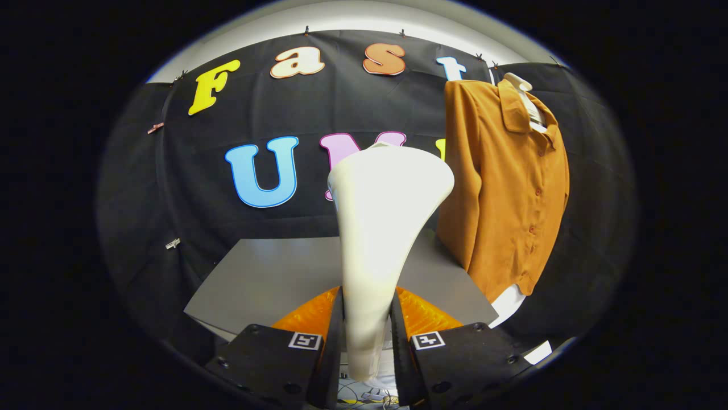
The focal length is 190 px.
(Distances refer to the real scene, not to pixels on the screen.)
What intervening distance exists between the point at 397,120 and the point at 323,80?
387 millimetres

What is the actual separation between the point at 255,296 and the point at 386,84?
0.942 meters

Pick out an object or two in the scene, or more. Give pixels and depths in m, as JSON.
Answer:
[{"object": "garment steamer", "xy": [381, 228], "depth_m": 0.119}, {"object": "rust-brown buttoned shirt", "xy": [512, 188], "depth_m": 0.267}, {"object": "grey table", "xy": [267, 279], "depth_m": 0.293}]

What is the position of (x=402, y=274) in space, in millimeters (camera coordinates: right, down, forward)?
(65, 128, 317)

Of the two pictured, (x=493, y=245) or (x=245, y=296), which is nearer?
(x=245, y=296)

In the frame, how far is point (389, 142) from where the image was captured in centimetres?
74.0

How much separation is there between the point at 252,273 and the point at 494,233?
0.479m

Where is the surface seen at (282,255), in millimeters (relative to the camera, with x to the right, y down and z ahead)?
(-188, 110, 372)

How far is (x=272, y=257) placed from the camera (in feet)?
1.195

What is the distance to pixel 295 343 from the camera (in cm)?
5.5

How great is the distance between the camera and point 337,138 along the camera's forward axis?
2.257 feet

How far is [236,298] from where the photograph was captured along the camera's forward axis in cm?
23.1

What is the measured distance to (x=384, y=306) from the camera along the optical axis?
109mm

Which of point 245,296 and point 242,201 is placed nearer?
point 245,296

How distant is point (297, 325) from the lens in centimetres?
7.7

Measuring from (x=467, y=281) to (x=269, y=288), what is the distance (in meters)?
0.355

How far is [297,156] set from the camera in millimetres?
680

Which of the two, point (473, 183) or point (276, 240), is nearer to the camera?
point (473, 183)
